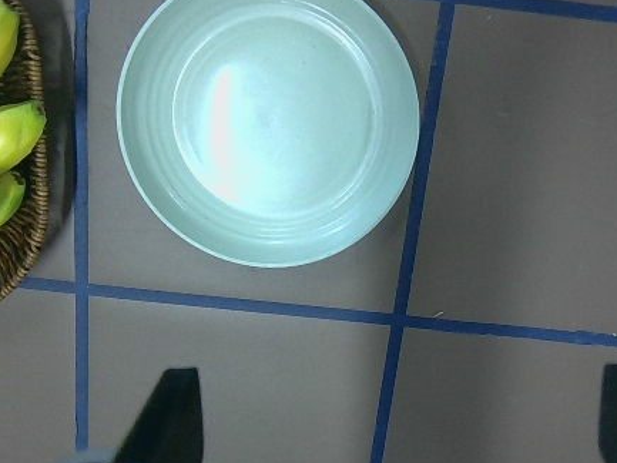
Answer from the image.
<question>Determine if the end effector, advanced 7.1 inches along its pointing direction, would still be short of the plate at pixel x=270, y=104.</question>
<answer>Yes.</answer>
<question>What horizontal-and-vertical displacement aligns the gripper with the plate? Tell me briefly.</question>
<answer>2.9 inches left and 2.1 inches up, then it's aligned.</answer>
